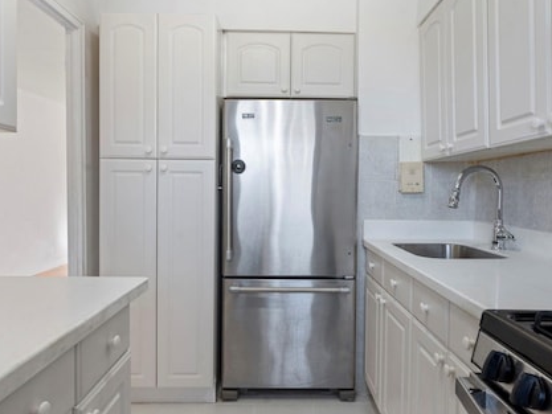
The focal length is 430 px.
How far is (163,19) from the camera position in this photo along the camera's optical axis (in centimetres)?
239

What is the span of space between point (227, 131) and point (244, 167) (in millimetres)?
225

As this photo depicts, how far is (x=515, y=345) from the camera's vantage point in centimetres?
85

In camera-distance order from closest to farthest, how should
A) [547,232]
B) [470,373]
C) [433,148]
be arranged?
[470,373]
[547,232]
[433,148]

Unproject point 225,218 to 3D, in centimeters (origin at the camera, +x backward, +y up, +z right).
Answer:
(-245, -6, -28)

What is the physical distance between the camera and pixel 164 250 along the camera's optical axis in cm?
246

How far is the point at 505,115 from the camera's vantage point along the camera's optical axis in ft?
5.13

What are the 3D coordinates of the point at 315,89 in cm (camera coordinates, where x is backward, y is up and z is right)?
(-267, 74, 25)

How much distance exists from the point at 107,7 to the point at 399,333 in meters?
2.55

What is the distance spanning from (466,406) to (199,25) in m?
2.21

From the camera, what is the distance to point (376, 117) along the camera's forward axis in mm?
2584

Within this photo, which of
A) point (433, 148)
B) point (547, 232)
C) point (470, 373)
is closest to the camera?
point (470, 373)

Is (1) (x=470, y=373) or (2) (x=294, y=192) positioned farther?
(2) (x=294, y=192)

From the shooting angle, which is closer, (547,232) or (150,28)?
(547,232)

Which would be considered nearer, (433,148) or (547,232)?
(547,232)

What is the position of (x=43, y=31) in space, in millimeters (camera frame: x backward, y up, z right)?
(-3389, 1375, -1811)

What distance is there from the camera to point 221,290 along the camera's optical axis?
8.39 ft

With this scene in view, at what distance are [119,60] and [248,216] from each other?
3.68 feet

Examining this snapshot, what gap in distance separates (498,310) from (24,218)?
5869mm

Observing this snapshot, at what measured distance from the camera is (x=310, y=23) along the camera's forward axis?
106 inches

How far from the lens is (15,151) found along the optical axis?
5.36 meters

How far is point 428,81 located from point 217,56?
1.21m

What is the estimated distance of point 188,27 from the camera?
7.88ft
